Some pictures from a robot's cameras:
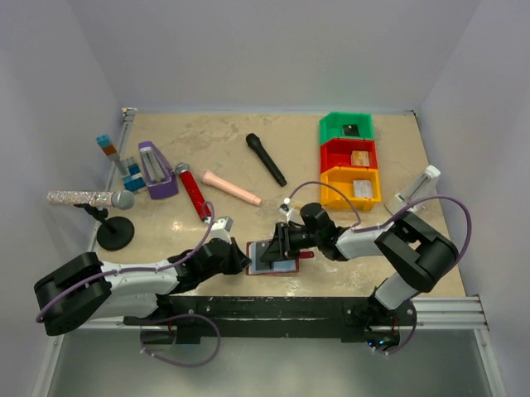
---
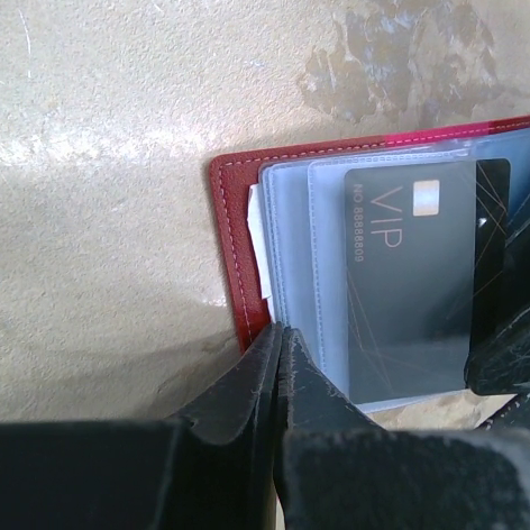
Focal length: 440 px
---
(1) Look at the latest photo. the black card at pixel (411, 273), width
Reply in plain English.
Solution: Somewhere near 5.2 cm.
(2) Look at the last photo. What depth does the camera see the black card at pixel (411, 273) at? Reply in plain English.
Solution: It's roughly 14.5 cm from the lens.
